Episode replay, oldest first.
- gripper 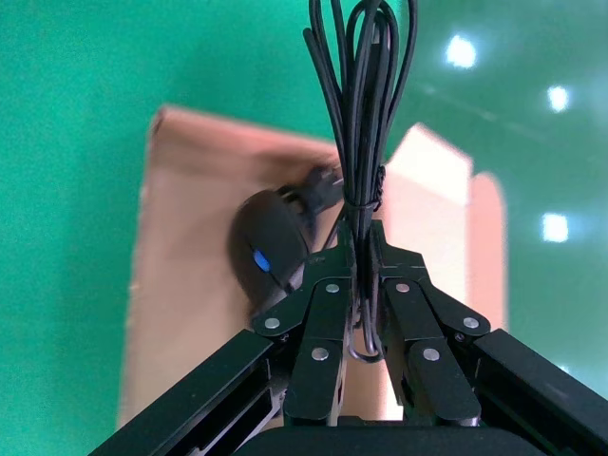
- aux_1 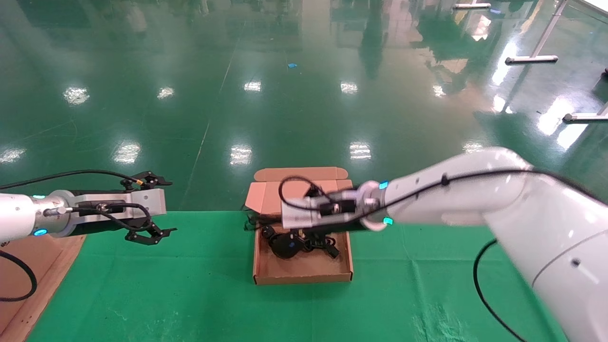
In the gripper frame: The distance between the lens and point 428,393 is 7.8 centimetres.
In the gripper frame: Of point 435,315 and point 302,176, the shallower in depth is point 435,315.
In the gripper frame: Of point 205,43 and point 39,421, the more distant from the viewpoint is point 205,43.
